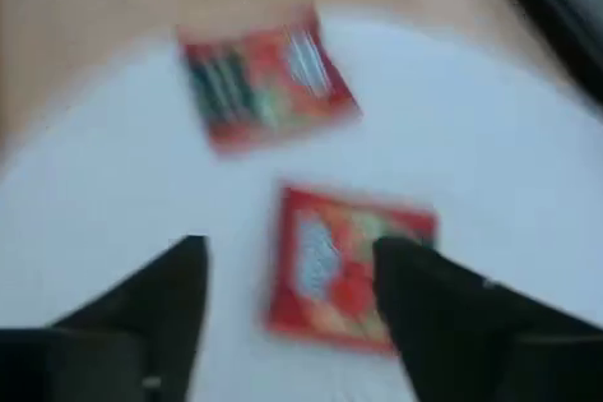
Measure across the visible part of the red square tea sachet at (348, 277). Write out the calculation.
True size ≈ 6.4 cm
Opposite edges: (337, 344), (361, 200)
Apparent size = √((361 − 337)² + (344 − 200)²) = 146 px
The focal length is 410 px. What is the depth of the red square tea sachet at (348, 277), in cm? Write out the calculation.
Depth = focal length × true size ÷ apparent size = 410 × 6.4 ÷ 146 = 18.0 cm
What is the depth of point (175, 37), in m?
0.214
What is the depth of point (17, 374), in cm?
3.5
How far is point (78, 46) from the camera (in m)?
0.203
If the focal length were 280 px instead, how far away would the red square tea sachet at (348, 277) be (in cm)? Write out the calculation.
Depth = focal length × true size ÷ apparent size = 280 × 6.4 ÷ 146 = 12.3 cm
